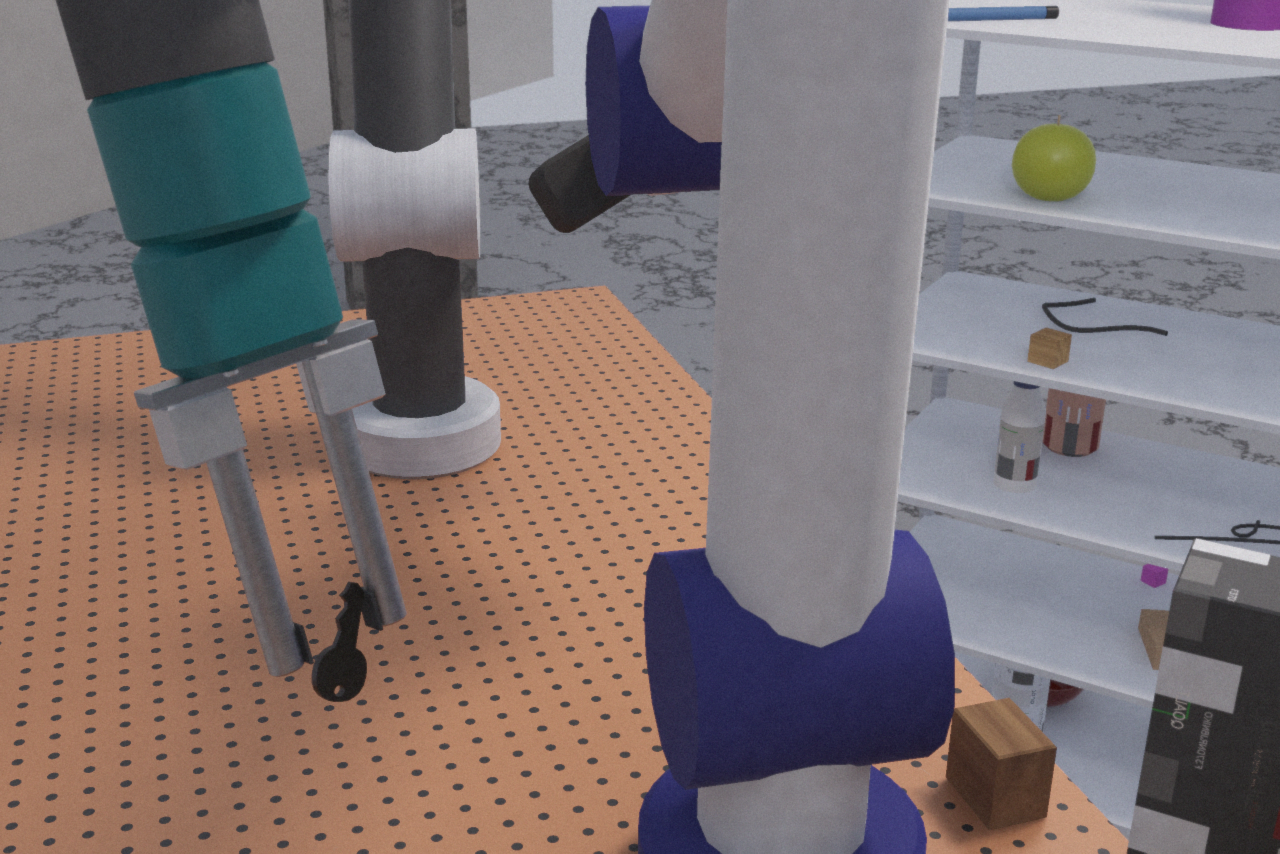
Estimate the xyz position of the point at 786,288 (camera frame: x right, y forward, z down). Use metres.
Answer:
(0.046, 0.468, -0.044)

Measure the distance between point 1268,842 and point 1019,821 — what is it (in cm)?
18.6

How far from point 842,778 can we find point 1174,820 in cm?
12.2

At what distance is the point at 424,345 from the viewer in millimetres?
939

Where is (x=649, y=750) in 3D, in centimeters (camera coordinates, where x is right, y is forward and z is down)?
(0.4, 69.5, 15.1)

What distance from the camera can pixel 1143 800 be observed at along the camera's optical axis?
484 millimetres

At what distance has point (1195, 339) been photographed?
166.6 cm

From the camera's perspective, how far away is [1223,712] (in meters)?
0.459

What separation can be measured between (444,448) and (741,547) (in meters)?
0.460

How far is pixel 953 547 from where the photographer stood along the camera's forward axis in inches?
76.45

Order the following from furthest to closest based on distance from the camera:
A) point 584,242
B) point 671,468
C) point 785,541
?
1. point 584,242
2. point 671,468
3. point 785,541

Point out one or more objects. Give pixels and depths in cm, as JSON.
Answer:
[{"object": "block", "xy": [1000, 763], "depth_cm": 62.9}]

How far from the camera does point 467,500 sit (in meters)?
0.928

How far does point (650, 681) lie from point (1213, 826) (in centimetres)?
21.7

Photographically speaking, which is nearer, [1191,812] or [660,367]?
[1191,812]

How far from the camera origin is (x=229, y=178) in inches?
18.34

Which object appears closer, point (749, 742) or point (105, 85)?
point (105, 85)

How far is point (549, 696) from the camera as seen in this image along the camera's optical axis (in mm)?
734
